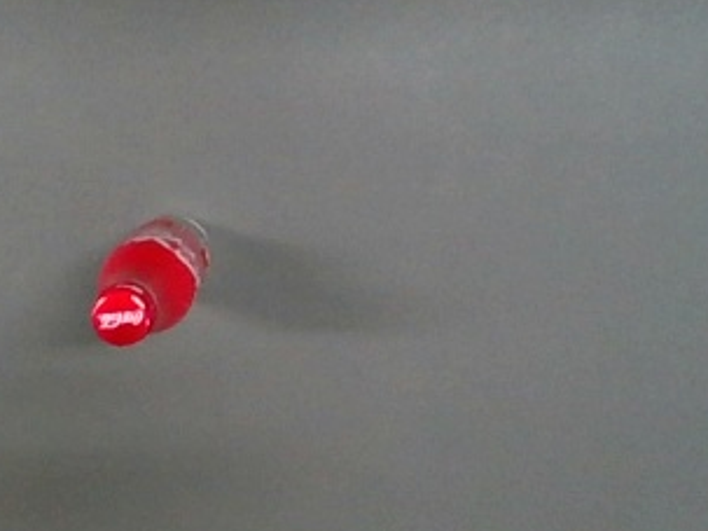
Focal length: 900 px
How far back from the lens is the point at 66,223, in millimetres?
around 562 millimetres

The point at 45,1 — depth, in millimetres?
around 540 millimetres

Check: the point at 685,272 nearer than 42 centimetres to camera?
nope

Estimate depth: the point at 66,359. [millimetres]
around 575 millimetres

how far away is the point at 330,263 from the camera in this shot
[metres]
around 0.583 metres

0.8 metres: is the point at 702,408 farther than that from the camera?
nope

